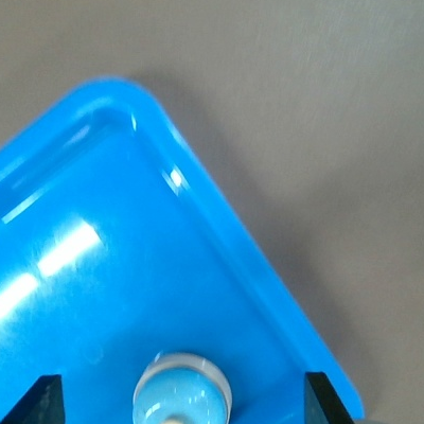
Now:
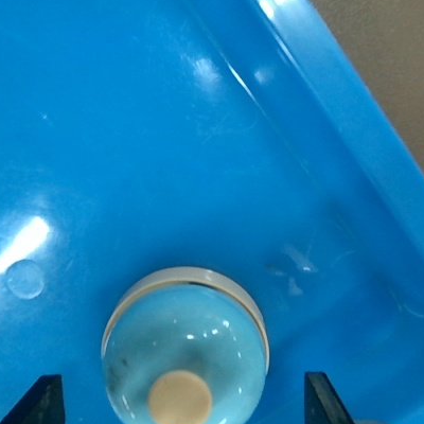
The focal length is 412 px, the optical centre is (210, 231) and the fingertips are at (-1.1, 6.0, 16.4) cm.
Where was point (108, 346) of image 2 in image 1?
[137, 398]
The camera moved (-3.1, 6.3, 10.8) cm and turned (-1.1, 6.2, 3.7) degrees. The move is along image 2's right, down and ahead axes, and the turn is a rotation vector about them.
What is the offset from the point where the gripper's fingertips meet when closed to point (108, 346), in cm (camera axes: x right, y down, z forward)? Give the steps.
Match in image 1: (137, 398)
Lens distortion: small
Corrected for the turn = (137, 398) rotated by (1.1, -6.2, -3.7) degrees = (102, 399)
Shift in y = 399 - 346 = 53 px
Pixels from centre = 399 - 231 = 168 px
Depth = (focal length * move down - pixels from centre * move ahead) / shift = (412 * 6.3 - 168 * 10.8) / 53 = (2595.6 - 1814.4) / 53 = 781.2 / 53 = 14.7 cm
Right of the camera = (x - centre x) * depth / focal length = (108 - 210) * 14.7 / 412 = -3.6 cm
Down from the camera = (y - centre y) * depth / focal length = (346 - 231) * 14.7 / 412 = 4.1 cm
From the fingertips = (right, down, depth) - fingertips = (-3.6, 4.1, 14.7) - (-1.1, 6.0, 16.4) = (-2.5, -1.9, -1.7) cm
Between the fingers? no
